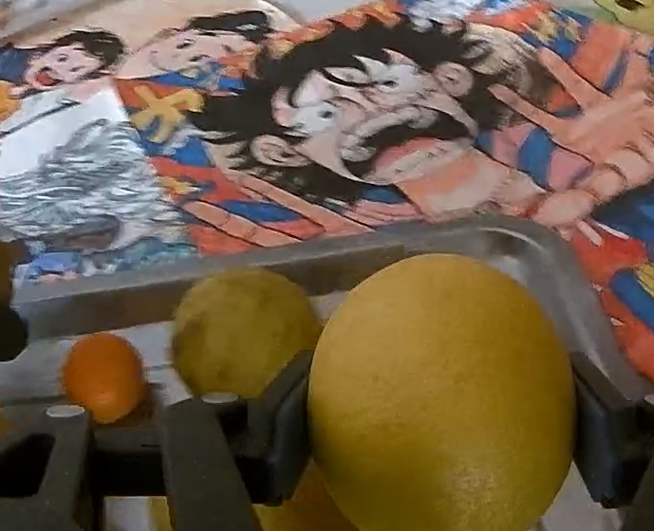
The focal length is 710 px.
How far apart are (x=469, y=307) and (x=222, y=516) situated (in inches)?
2.19

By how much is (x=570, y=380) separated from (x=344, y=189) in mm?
235

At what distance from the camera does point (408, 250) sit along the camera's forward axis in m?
0.284

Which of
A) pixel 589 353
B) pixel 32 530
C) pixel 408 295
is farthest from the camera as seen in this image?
pixel 589 353

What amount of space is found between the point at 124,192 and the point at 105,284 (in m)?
0.079

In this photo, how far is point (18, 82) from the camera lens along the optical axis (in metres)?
0.474

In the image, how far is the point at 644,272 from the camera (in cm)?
26.5

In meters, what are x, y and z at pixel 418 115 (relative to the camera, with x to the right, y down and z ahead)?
(0.048, -0.080, 0.372)

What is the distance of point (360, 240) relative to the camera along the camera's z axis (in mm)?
289

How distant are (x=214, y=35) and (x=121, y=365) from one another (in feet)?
1.001

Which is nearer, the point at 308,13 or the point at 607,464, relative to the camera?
the point at 607,464

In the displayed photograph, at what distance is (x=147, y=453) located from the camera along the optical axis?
3.79 inches

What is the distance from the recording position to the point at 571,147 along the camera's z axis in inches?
12.96

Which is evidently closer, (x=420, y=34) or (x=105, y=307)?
(x=105, y=307)

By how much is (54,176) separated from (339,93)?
0.169 metres

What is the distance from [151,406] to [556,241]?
168mm

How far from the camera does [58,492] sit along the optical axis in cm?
7.4

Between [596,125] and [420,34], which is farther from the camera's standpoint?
[420,34]

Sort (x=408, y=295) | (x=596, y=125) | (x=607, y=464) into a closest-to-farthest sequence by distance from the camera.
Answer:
1. (x=607, y=464)
2. (x=408, y=295)
3. (x=596, y=125)

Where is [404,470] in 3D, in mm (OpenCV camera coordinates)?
(11, 31, 103)

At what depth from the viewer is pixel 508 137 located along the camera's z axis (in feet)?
1.139

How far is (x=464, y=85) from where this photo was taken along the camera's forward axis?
38.7 centimetres

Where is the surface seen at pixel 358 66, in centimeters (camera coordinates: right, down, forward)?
(1.7, -11.9, 41.7)
